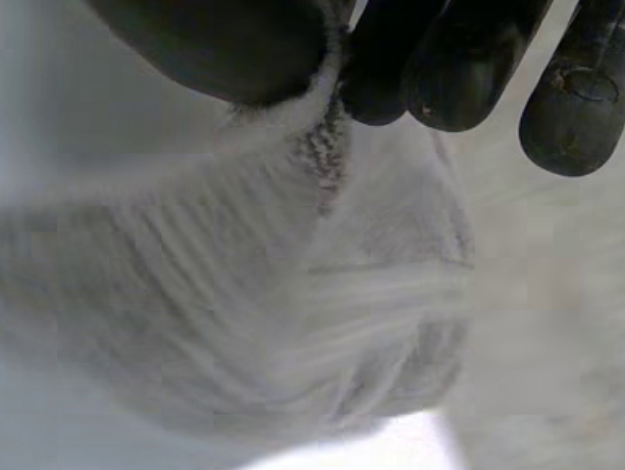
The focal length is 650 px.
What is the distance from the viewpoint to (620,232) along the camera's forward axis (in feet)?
1.757

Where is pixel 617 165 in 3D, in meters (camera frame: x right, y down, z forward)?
(0.264, -0.059, 0.533)

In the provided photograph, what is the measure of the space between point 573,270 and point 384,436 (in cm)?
21.9

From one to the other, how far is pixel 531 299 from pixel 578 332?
1.92 inches

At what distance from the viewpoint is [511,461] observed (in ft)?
1.956

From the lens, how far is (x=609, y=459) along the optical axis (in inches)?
21.79

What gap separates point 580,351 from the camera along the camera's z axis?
0.560m

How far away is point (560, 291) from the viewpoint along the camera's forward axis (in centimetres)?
56.4

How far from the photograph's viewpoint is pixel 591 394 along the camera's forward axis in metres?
0.557

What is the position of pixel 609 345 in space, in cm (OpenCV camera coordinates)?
(25.7, 9.6, 54.7)

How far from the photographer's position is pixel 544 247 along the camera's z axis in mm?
569

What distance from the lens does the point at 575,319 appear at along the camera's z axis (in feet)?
1.838

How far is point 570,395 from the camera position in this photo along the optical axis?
566 millimetres

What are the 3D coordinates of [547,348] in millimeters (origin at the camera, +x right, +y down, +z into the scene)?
(211, 102, 573)

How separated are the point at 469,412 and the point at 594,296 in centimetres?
16.2
